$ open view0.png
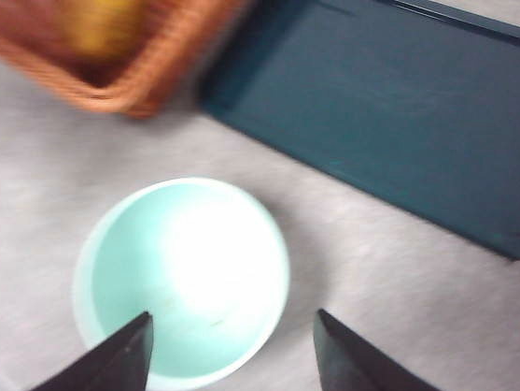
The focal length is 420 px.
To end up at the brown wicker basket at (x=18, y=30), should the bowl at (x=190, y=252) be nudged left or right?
Left

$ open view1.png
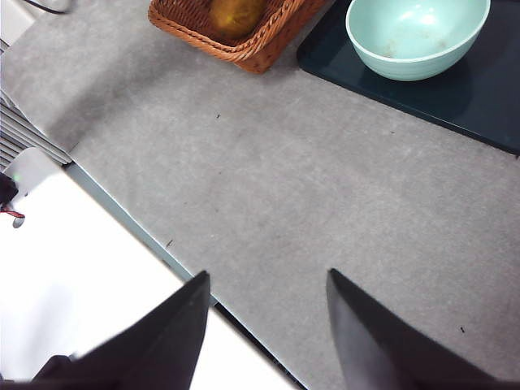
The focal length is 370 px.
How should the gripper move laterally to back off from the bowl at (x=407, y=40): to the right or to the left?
Left

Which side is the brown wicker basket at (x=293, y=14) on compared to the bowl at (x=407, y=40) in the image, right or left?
Left

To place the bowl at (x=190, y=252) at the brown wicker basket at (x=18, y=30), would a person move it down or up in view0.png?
Up

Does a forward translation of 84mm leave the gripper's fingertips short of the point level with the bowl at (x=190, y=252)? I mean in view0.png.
Yes

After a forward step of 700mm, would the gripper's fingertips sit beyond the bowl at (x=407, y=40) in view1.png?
Yes

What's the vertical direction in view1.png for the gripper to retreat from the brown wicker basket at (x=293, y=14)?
Down

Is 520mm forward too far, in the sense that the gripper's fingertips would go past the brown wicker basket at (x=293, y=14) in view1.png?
Yes

